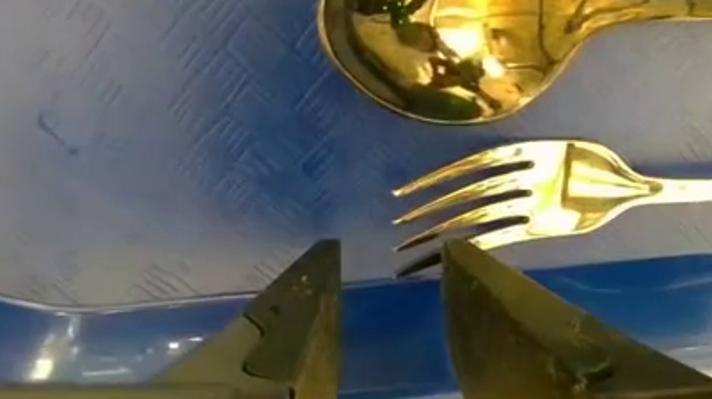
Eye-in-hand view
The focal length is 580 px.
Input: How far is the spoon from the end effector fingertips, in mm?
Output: 50 mm.
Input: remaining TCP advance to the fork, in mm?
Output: 13 mm.
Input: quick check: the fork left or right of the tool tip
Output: Right.
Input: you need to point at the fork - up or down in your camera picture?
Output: Up.
